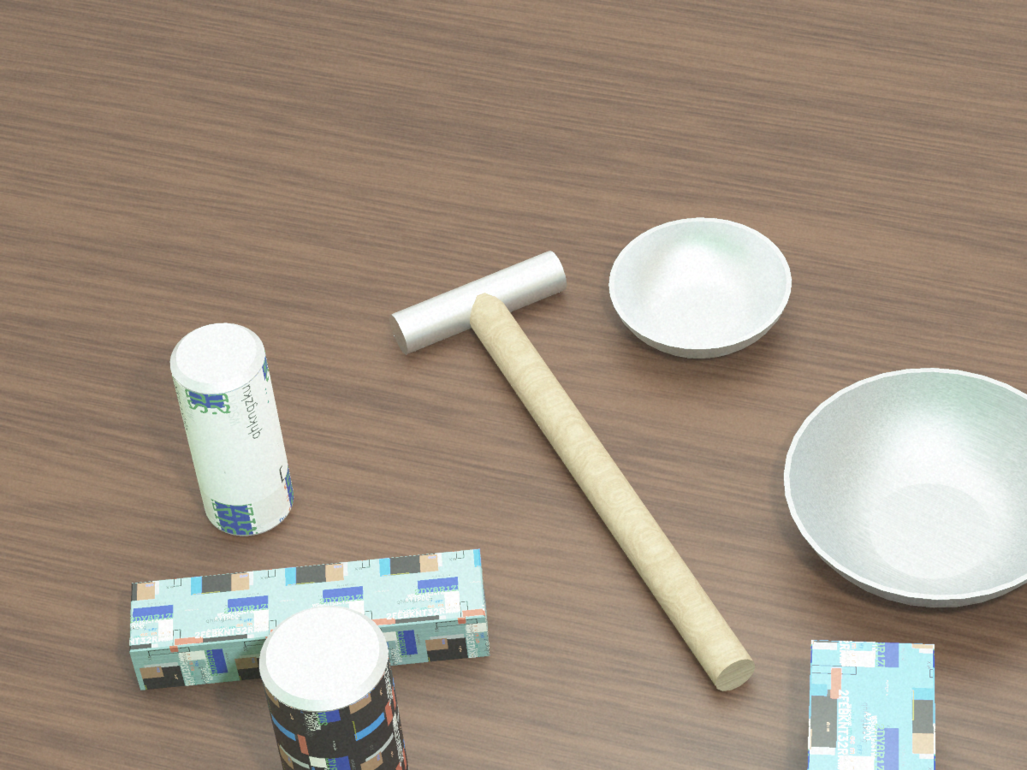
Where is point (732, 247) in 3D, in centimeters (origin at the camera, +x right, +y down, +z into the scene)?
(13.7, -8.6, 168.7)

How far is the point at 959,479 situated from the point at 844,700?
0.226 meters

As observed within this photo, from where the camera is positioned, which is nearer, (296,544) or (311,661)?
(311,661)

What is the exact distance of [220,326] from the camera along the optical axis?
1.513 m

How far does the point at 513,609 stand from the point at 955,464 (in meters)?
0.273

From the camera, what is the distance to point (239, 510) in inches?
61.45

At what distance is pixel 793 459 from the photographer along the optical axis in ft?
5.029

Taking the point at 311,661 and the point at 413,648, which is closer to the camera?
the point at 311,661

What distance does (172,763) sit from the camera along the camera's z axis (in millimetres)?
1480

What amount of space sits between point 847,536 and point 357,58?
53.5 centimetres

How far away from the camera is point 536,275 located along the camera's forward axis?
1.675m

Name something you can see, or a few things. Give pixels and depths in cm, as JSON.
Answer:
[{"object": "can", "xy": [332, 692], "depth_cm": 135.5}]

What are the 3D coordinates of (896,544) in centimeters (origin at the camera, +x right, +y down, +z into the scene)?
(21.9, 9.1, 154.2)

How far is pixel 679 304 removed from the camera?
66.09 inches

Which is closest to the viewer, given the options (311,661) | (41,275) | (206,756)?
(311,661)

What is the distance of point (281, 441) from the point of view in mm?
1556

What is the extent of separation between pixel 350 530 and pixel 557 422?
13.8 centimetres

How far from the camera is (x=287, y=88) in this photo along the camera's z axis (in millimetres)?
1844
